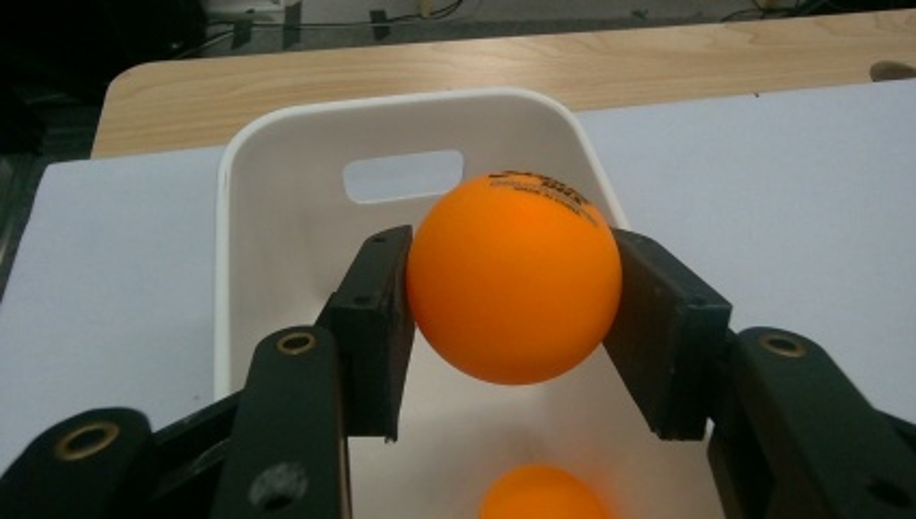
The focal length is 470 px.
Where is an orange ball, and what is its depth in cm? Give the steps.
Position in the image: (513, 260)
Opposite edges: (439, 202), (588, 352)
Apparent size = √((588 - 439)² + (352 - 202)²) = 211 px
True size ≈ 4.0 cm
Depth = focal length · true size / apparent size = 470 · 4.0 / 211 = 8.9 cm
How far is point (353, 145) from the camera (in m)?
0.145
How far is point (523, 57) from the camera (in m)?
0.338
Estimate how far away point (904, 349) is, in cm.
21.3
